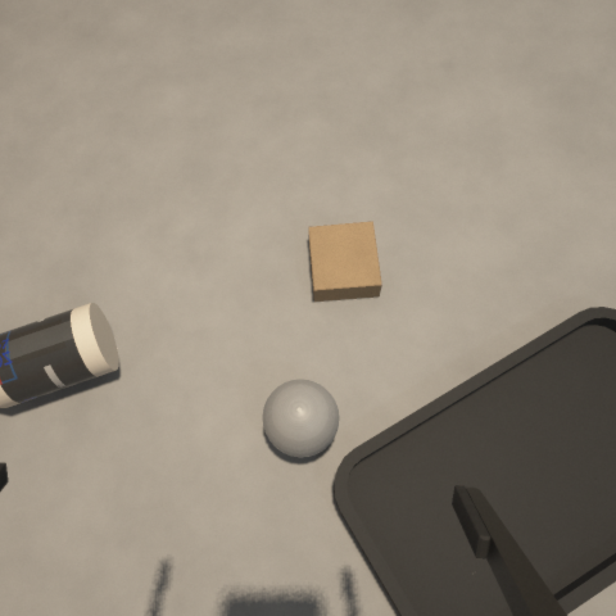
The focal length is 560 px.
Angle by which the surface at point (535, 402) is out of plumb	90°
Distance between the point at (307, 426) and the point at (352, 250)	159 millimetres
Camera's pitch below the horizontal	68°
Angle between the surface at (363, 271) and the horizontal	0°
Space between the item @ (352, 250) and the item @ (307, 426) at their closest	77 millimetres
